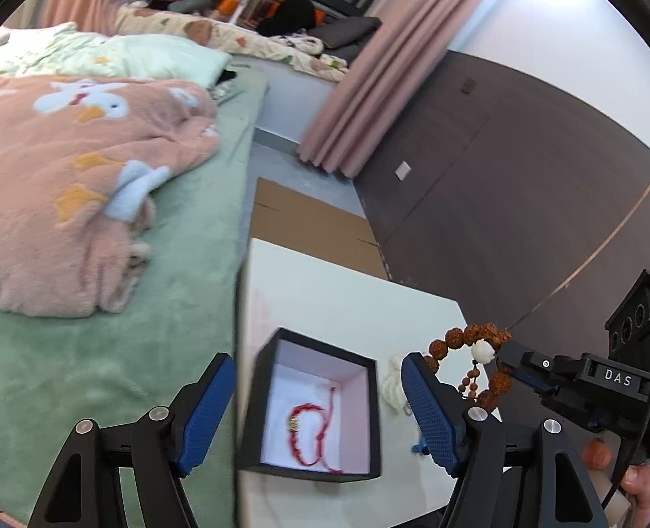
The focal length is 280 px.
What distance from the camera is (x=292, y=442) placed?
0.213 m

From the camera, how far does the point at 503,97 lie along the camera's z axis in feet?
2.917

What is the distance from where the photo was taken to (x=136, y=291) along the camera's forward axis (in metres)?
0.235

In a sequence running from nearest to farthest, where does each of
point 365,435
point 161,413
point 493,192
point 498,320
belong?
point 161,413
point 365,435
point 498,320
point 493,192

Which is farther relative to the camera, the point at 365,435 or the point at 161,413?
the point at 365,435

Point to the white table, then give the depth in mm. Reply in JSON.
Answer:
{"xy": [315, 284], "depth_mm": 375}

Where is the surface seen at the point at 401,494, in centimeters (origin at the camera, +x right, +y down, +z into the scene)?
(8.5, 24.3, 21.8)

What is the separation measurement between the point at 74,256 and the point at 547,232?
1039 mm

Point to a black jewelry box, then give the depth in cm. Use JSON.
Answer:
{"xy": [315, 405], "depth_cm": 25.2}

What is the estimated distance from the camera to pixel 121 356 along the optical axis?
0.186 m

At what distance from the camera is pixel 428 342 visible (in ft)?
1.378

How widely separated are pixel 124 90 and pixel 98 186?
0.260 meters

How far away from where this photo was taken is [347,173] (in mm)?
1774

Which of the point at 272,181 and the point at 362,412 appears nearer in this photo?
the point at 362,412

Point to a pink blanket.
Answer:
(63,192)

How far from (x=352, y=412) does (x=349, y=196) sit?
1.621m

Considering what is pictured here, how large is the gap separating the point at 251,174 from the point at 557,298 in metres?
1.396

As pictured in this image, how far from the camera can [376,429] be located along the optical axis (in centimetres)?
20.9

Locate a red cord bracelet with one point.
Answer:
[315,431]

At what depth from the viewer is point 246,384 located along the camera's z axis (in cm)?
23.4

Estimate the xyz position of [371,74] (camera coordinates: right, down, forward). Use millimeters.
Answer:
(258, -1047, 1283)
